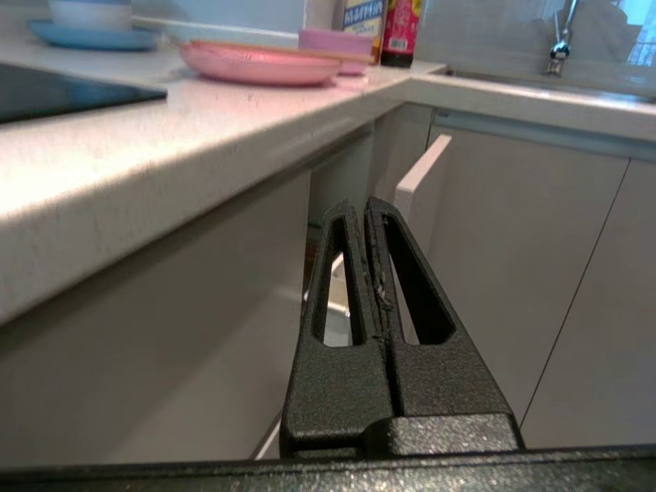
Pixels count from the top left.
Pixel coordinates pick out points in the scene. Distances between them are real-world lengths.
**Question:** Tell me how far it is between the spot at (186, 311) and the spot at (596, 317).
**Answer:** 771 mm

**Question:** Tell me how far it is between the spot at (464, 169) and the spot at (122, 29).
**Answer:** 606 mm

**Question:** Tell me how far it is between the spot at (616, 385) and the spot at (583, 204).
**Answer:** 377 mm

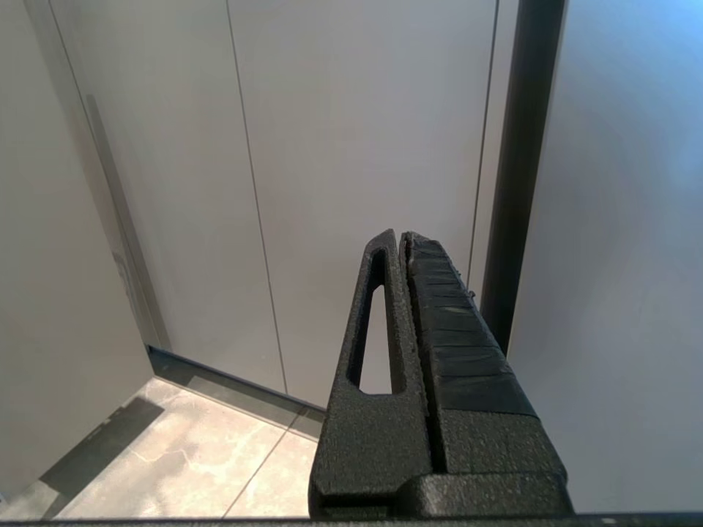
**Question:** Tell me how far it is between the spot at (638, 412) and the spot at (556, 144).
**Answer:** 311 mm

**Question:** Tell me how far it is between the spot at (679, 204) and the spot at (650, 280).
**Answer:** 78 mm

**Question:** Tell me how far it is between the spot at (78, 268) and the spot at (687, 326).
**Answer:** 832 mm

